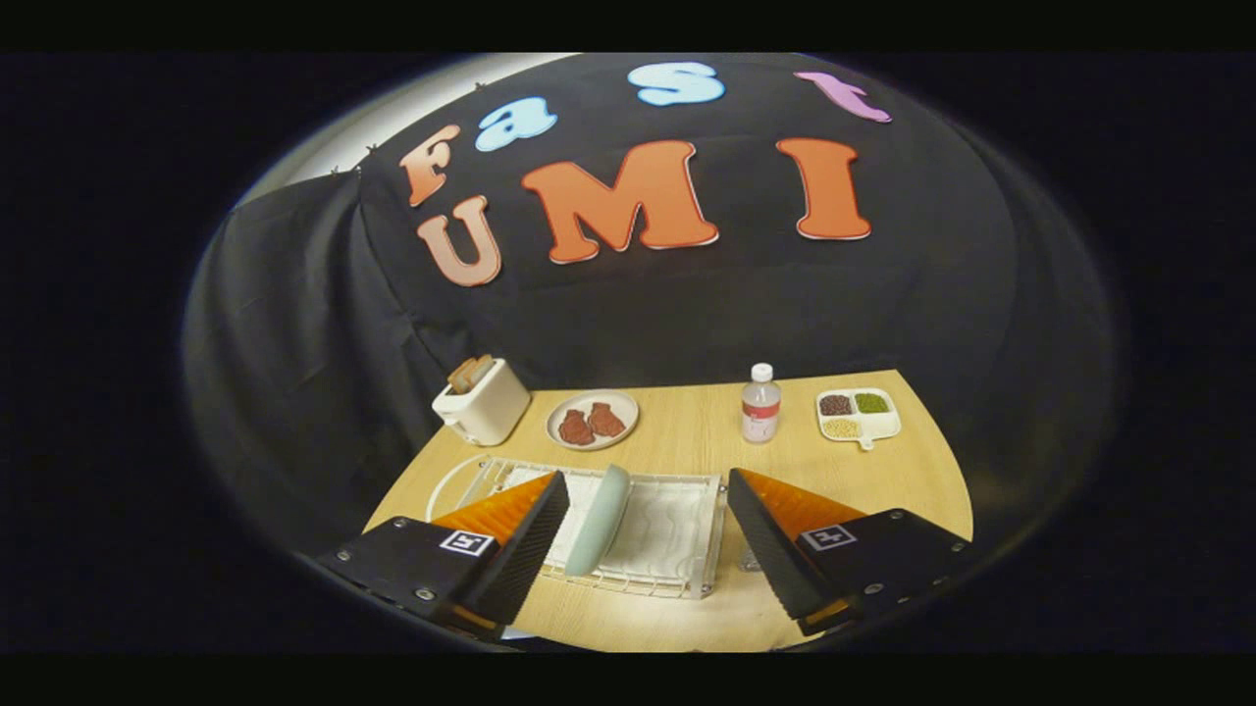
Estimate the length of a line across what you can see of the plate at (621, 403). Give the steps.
Real size ≈ 20.3 cm
Edge pixels: (546, 431), (638, 409)
Size in pixels = √((638 − 546)² + (431 − 409)²) = 95 px
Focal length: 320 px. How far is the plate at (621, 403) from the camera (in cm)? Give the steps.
Depth = focal length × real size / size in pixels = 320 × 20.3 / 95 = 68.4 cm
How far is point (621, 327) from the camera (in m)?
0.729
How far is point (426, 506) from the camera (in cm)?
50.8
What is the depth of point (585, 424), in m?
0.653
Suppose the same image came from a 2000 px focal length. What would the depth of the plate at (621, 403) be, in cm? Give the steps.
Depth = focal length × real size / size in pixels = 2000 × 20.3 / 95 = 427.4 cm
